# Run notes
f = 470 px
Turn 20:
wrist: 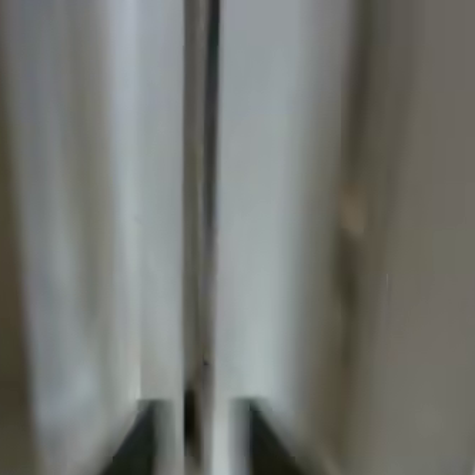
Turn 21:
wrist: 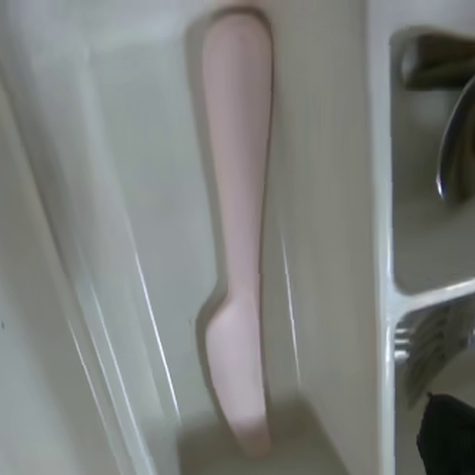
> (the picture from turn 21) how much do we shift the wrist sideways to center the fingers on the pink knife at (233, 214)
1.1 cm right.
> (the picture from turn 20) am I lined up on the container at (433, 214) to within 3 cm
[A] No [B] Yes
[A]
